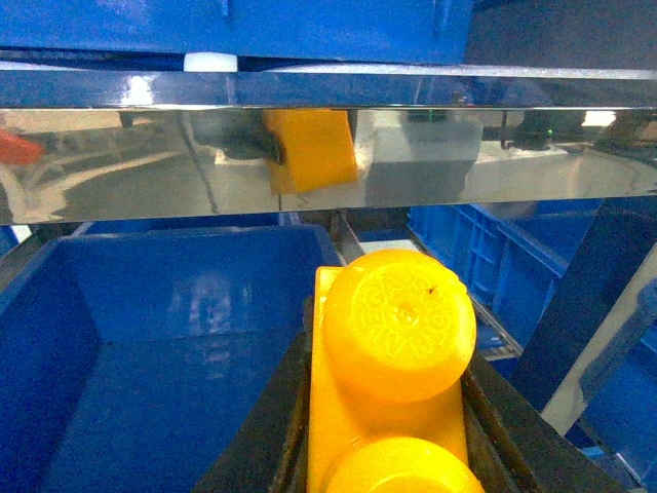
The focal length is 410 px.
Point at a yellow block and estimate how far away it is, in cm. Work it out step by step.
Location: (395, 331)
Edges: (312, 371), (462, 371)
Size in the image = 462 - 312 = 150 px
True size ≈ 2.7 cm
Distance = focal length * true size / size in the image = 410 * 2.7 / 150 = 7.4 cm
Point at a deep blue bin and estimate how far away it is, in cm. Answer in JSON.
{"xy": [147, 406], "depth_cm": 51.2}
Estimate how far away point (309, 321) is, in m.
0.09
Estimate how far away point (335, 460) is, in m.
0.07
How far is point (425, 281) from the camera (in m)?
0.07
